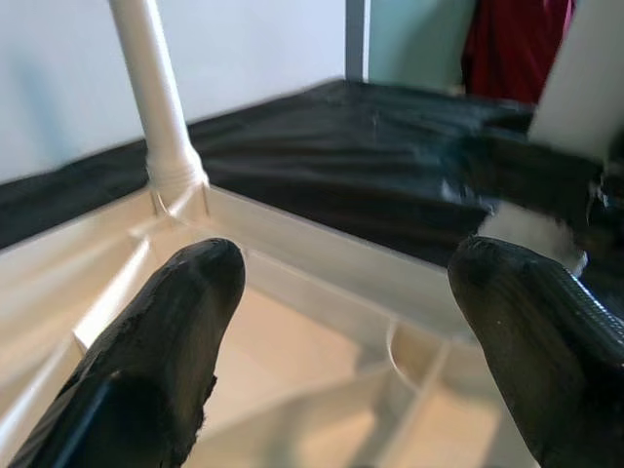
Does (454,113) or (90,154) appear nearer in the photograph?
(90,154)

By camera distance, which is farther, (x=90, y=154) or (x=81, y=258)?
(x=90, y=154)

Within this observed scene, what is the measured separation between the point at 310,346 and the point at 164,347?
0.171 meters

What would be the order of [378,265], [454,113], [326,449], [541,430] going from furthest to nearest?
[454,113]
[378,265]
[326,449]
[541,430]

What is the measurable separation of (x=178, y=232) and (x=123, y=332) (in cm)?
27.0

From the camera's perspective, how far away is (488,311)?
0.083m

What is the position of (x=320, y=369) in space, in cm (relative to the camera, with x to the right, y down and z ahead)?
(0.3, 7.1, 21.1)

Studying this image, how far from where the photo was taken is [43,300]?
255 mm

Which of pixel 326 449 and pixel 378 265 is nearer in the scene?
pixel 326 449

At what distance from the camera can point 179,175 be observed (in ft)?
1.074

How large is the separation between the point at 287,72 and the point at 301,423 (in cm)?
73.3

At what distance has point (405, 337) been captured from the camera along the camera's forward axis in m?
0.219

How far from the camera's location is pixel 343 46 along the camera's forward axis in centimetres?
86.4

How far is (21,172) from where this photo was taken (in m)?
0.436

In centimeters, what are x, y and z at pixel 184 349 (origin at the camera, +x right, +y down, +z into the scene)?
(-2.1, 1.9, 6.6)

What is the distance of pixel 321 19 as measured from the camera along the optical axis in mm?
816

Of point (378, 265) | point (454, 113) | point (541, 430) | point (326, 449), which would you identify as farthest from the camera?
point (454, 113)

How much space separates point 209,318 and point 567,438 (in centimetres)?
6.3

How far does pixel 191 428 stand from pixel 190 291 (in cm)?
2.5

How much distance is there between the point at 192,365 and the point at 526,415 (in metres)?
0.059

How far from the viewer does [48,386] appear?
201 mm

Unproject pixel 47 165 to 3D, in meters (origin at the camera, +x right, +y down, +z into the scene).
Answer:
(-0.306, -0.079, 0.454)

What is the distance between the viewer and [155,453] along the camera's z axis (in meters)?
0.062
